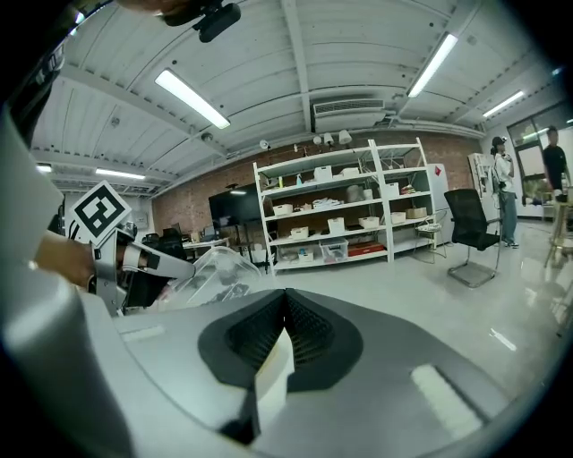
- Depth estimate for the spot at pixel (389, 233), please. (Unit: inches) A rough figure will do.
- 71 inches
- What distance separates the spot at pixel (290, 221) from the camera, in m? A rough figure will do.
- 2.71 metres
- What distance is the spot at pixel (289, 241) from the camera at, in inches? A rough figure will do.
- 85 inches
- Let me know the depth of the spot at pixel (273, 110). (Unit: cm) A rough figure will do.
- 196 centimetres
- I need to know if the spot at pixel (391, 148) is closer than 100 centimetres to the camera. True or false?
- false
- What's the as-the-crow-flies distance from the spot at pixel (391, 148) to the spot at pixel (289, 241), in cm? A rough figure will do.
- 233 centimetres
